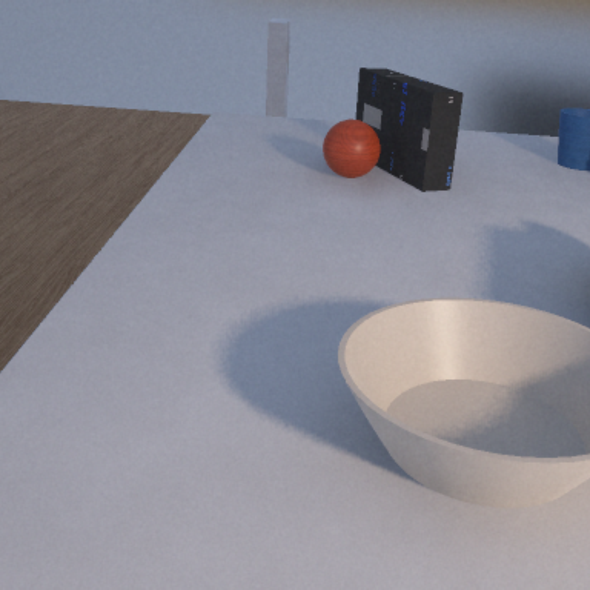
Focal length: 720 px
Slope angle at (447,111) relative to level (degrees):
90 deg
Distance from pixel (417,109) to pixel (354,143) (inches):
2.7 in
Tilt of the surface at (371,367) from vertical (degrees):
31 deg
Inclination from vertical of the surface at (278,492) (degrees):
90 deg
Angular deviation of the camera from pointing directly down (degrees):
65 deg
